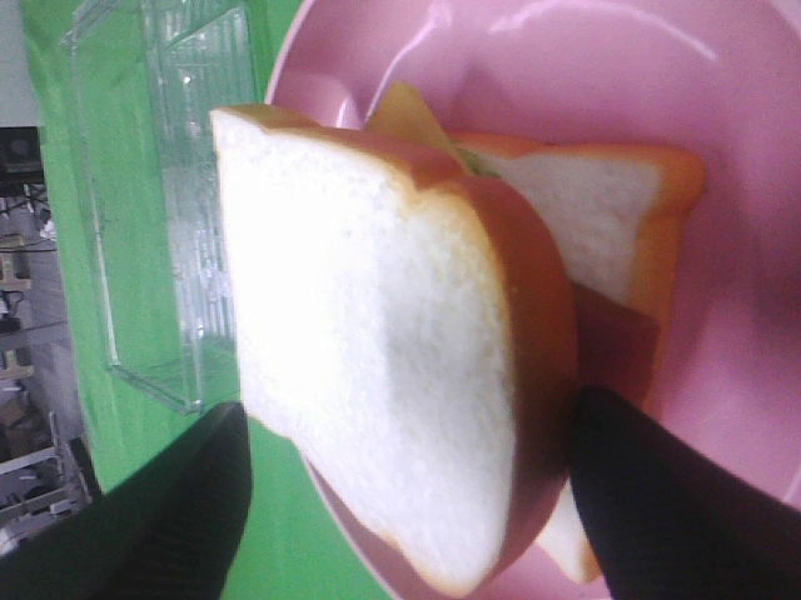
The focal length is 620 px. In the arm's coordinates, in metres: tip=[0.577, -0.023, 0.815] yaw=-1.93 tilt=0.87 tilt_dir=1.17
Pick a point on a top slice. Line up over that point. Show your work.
Top slice: pixel (377, 351)
Where the gripper would land: (436, 422)
Error right in the image ≈ -0.021 m
Error up in the image ≈ 0.008 m
Image right, in the arm's axes = (cos(yaw), sin(yaw)) = (cos(-1.93), sin(-1.93)) = (-0.352, -0.936)
Image up, in the arm's axes = (-sin(yaw), cos(yaw)) = (0.936, -0.352)
Move = error right * image right + error up * image up = -0.021 * (-0.352, -0.936) + 0.008 * (0.936, -0.352) = (0.015, 0.017) m
Target = tip + move = (0.577, -0.023) + (0.015, 0.017) = (0.592, -0.006) m
Distance to move = sqrt(0.015^2 + 0.017^2) = 0.023 m
Lined up to begin with (within 0.02 m)? 0.023 >= 0.02, so no
